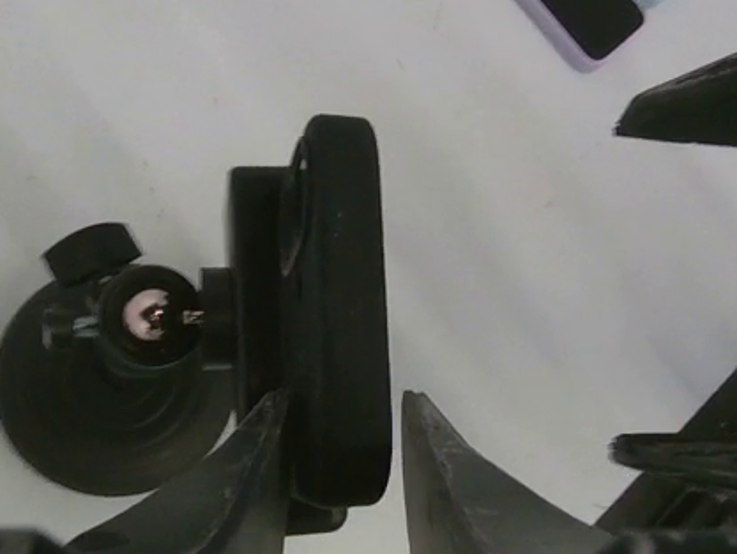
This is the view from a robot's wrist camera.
Operator: Of the point at (638, 11) and the phone at (340, 236), which lies nearer to the camera?
Robot: The phone at (340, 236).
Operator: Could you estimate how far the point at (232, 439) is from the camera?
Robot: Roughly 0.115 metres.
Operator: Estimate the real-world distance between the point at (638, 11) and the phone at (340, 236).
Robot: Roughly 0.450 metres.
Operator: Work out how far the point at (304, 225) is from the point at (257, 128).
Robot: Roughly 0.272 metres.
Operator: Please tell me the depth of the point at (598, 43) as seen from the camera.
Robot: Roughly 0.477 metres.
